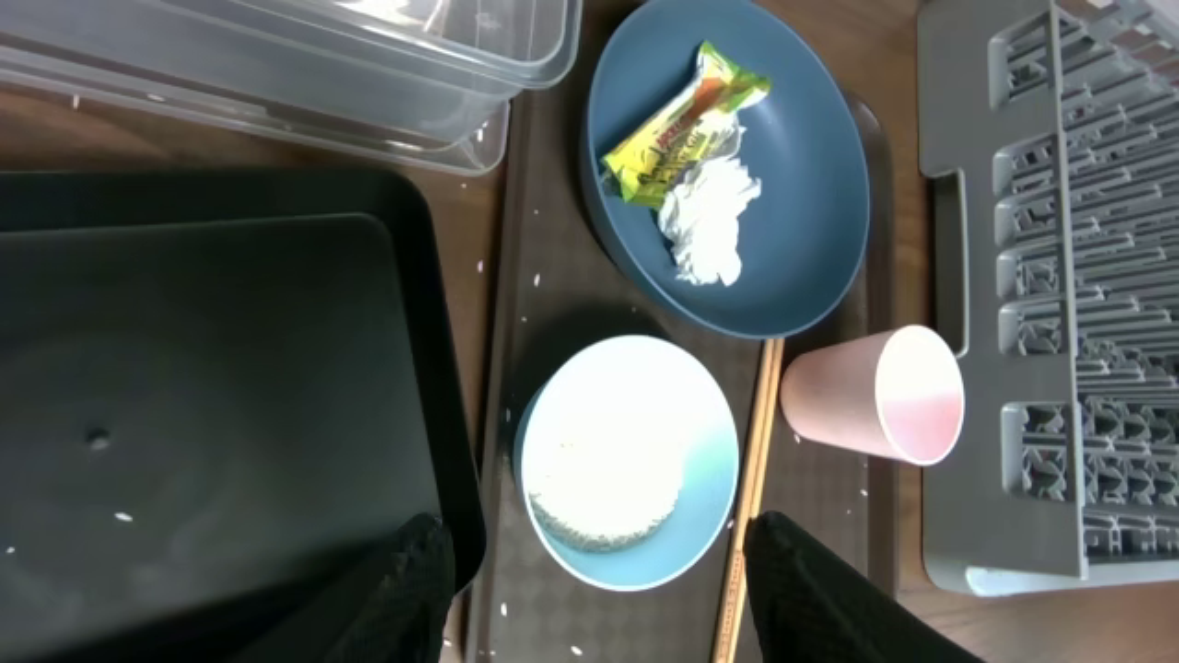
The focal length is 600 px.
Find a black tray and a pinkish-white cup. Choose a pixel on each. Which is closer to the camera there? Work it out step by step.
Black tray: pixel (223, 415), depth ≈ 25.1 cm
Pinkish-white cup: pixel (874, 396), depth ≈ 31.6 cm
Depths: 25.1 < 31.6
Closer to the camera: black tray
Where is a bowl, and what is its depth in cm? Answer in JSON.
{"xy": [804, 223], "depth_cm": 39.4}
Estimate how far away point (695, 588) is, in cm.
34.8
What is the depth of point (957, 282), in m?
0.456
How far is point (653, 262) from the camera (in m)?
0.340
